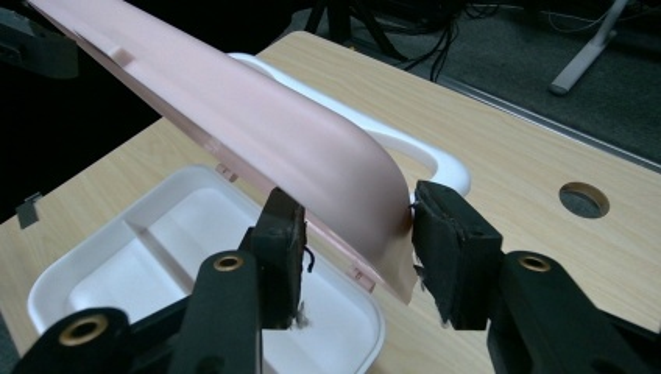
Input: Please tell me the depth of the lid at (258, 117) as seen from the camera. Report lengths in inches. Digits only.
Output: 3.2
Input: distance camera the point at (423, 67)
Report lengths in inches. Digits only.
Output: 62.5
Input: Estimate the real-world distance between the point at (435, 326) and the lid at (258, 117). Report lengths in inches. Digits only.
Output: 11.8
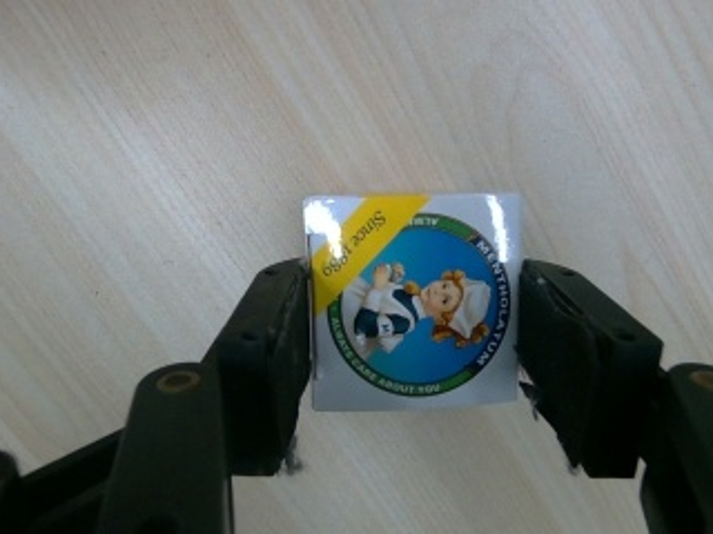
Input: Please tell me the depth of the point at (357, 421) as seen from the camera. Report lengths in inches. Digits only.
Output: 6.7
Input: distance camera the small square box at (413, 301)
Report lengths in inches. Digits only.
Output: 4.0
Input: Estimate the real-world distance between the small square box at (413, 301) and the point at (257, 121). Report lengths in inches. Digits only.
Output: 3.3
